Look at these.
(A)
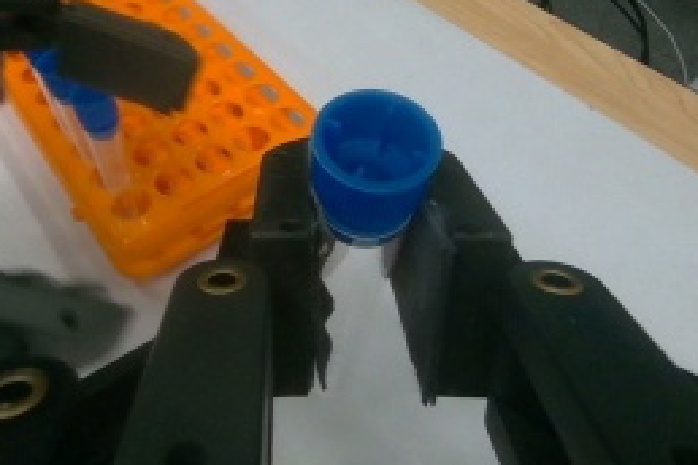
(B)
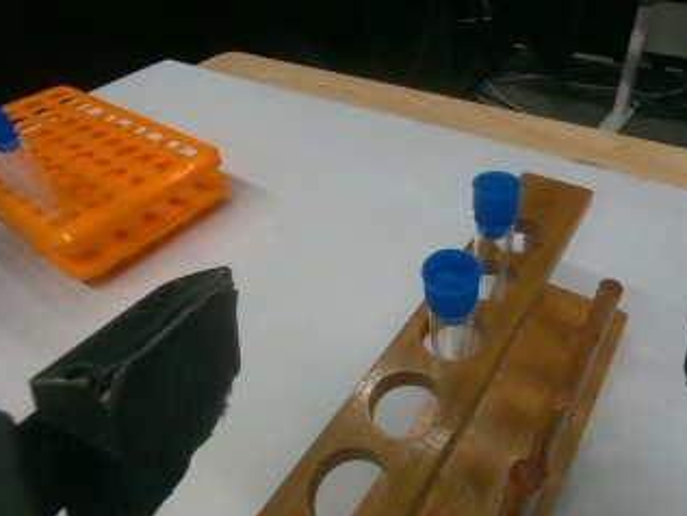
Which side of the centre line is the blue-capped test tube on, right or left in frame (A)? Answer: left
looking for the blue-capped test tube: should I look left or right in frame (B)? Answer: right
